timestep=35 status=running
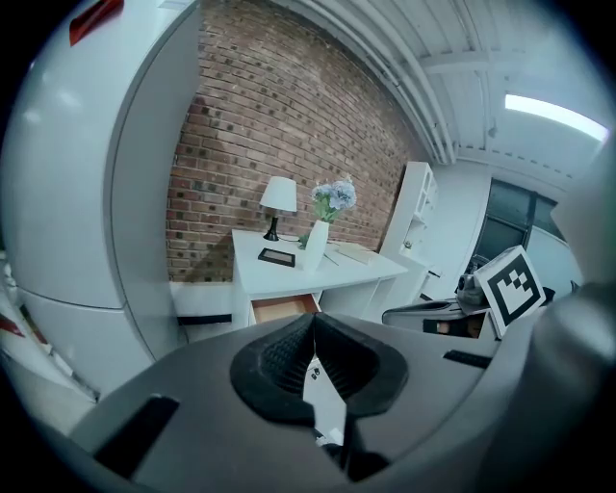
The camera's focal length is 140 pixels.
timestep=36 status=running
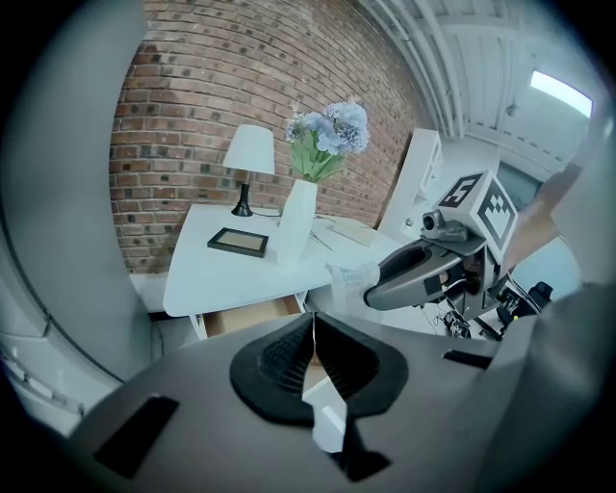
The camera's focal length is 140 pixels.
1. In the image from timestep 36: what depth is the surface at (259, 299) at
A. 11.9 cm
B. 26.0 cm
B
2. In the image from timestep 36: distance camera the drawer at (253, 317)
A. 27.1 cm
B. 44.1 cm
B
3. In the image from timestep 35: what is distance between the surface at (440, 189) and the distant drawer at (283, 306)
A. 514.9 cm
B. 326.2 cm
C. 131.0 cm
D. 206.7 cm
B
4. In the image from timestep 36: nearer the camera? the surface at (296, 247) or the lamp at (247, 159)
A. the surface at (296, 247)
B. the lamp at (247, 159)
A
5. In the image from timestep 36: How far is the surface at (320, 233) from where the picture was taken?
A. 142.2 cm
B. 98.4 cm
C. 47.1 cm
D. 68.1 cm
D
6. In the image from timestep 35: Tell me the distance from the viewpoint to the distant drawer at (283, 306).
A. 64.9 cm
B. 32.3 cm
A
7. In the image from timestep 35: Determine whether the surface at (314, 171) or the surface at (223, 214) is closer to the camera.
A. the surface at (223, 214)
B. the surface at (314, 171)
A
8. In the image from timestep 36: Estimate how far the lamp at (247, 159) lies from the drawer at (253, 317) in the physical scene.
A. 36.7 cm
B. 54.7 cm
B
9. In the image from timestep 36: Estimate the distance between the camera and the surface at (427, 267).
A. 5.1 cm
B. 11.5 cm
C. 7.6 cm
B
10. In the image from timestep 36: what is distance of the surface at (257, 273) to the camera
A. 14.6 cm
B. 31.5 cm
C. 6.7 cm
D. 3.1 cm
B
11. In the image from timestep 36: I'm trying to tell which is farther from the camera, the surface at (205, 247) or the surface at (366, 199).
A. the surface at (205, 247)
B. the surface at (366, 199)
B
